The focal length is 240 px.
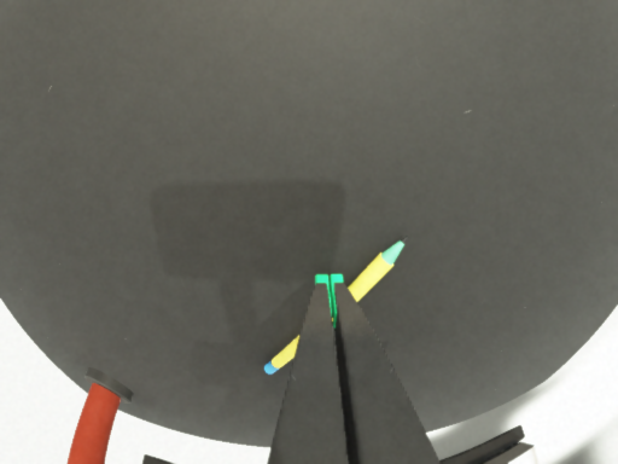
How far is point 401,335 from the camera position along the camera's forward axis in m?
0.152

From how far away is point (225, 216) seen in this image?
0.099 m

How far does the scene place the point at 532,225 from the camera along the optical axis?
0.351ft

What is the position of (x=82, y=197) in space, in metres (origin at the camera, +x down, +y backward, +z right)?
(-0.019, -0.089, -0.123)

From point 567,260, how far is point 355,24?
25.6cm

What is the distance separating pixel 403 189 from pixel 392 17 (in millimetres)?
70

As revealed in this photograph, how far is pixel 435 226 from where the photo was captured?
0.105 meters

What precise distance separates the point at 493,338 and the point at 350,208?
0.223 metres

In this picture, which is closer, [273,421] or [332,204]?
[332,204]

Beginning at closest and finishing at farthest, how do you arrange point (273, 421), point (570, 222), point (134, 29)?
point (134, 29) < point (570, 222) < point (273, 421)

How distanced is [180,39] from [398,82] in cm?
8.3

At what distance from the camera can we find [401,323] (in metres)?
0.144

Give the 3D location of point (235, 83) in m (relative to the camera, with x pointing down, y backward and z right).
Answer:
(-0.052, -0.071, -0.026)

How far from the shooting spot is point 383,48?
6.5 centimetres

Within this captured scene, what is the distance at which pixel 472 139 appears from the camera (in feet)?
0.270

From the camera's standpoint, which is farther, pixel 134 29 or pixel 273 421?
pixel 273 421

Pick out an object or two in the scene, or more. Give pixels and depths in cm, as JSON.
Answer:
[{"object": "pen", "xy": [357, 289], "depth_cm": 11.3}]

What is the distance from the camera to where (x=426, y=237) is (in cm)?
10.8
